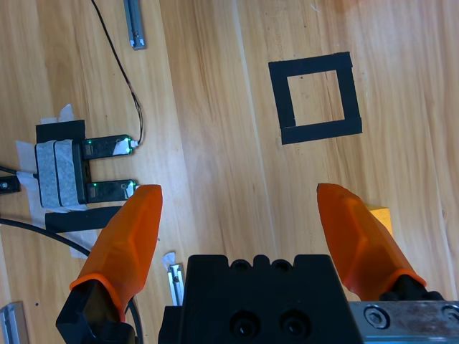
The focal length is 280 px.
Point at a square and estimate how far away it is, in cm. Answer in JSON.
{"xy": [320, 130], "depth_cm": 34.4}
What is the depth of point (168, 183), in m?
0.335
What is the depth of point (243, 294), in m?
0.072
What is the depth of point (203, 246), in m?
0.337
